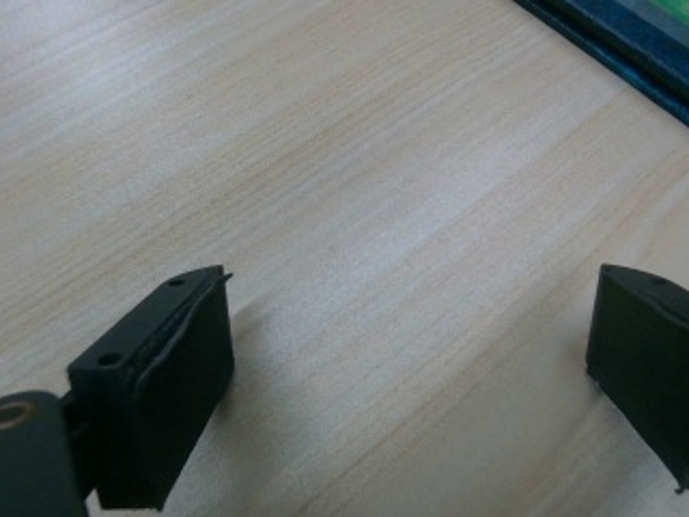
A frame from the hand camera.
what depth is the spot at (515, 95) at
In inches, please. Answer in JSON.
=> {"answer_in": 5.3}
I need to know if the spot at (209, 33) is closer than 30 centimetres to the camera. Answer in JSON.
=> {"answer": true}
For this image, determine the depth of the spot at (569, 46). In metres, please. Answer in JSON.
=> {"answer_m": 0.142}
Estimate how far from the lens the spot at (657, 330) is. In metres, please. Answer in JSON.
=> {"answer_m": 0.068}
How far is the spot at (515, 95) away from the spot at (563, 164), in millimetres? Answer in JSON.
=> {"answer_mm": 26}
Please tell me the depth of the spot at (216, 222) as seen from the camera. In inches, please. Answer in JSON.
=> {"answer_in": 4.8}
